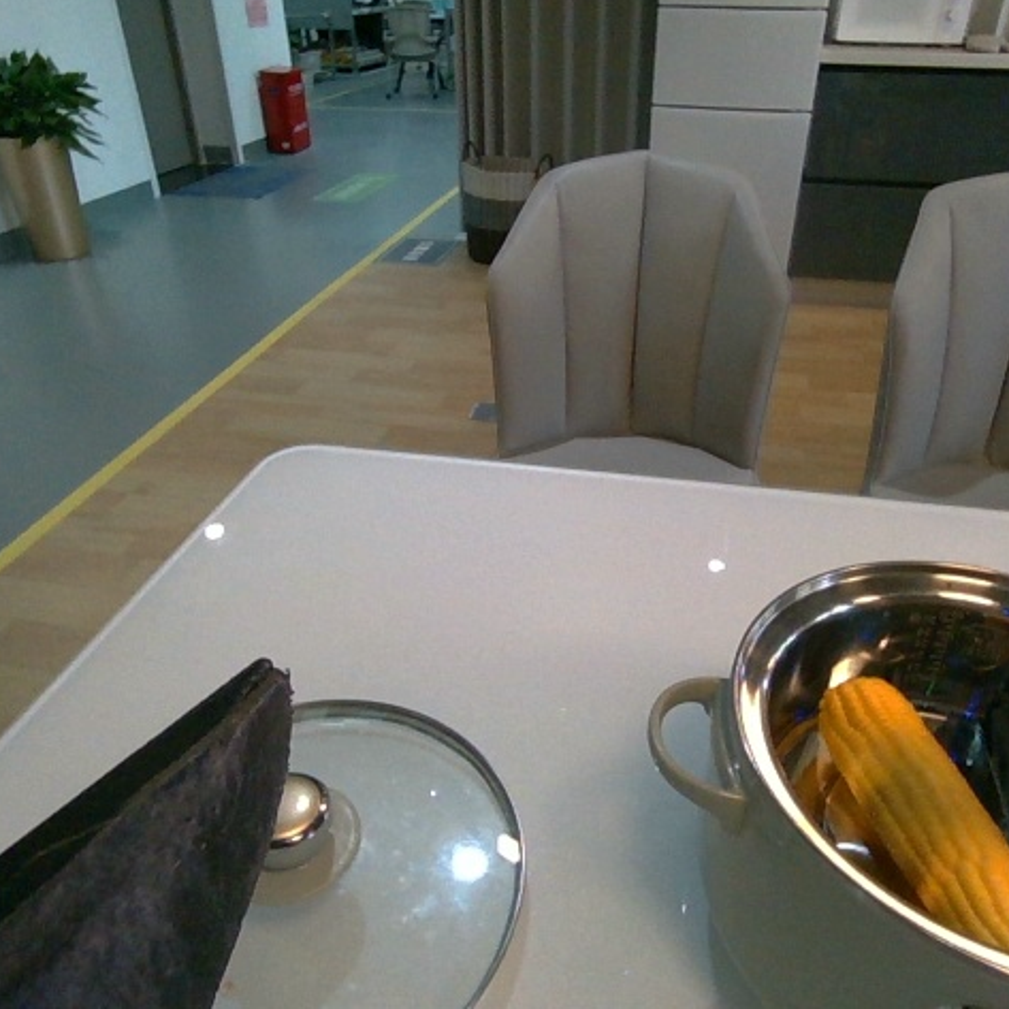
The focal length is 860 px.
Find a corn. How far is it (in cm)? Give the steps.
Pixel: (948, 847)
Endpoints: (893, 855), (977, 801)
Apparent size = sqrt((977 - 893)^2 + (855 - 801)^2) = 100 px
Real size ≈ 4.3 cm
Distance from the camera = focal length * real size / apparent size = 860 * 4.3 / 100 = 37.0 cm
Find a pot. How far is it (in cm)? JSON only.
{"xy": [815, 924], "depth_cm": 33.0}
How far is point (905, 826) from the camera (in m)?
0.36
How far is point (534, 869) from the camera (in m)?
0.47
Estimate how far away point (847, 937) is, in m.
0.32
